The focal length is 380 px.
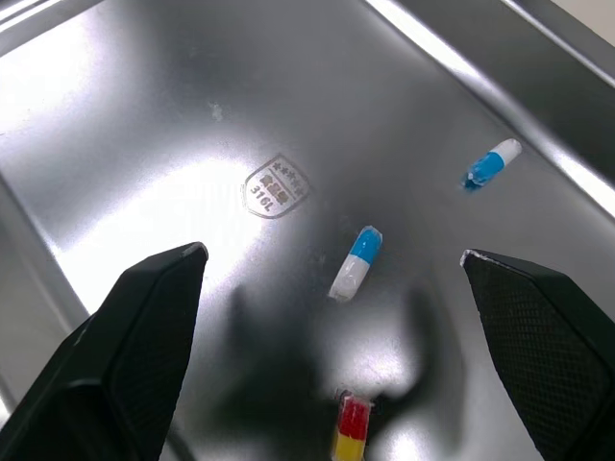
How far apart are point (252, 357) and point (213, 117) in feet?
0.296

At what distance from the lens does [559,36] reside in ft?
0.521

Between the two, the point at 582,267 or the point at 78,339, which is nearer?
the point at 78,339

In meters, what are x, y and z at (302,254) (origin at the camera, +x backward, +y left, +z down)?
(-0.130, 0.003, 0.008)

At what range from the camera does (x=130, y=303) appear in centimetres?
6.5

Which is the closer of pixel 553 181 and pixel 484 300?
pixel 484 300

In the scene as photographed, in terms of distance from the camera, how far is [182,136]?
0.467 feet

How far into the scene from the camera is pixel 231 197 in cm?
13.6

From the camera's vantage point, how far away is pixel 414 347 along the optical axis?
0.397ft

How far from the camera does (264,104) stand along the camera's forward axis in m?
0.149

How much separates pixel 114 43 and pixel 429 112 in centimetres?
13.2

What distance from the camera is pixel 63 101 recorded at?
0.476 ft

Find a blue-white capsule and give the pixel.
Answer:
(355, 261)

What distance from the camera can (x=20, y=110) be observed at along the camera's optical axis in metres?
0.143

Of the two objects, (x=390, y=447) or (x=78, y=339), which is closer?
(x=78, y=339)

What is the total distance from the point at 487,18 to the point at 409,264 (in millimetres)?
103

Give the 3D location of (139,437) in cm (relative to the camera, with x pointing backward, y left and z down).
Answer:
(-6.1, 2.8, 3.4)

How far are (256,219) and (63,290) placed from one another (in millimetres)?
65
